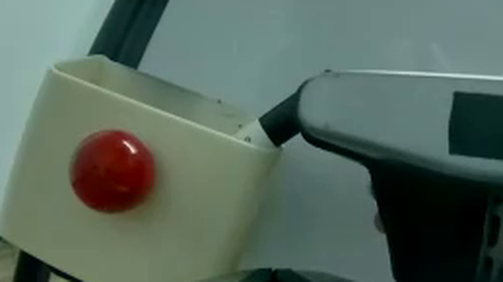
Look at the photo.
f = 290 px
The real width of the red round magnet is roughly 1.2 in.
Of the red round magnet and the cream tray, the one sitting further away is the cream tray.
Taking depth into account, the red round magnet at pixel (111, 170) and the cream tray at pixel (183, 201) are 1.2 in apart.
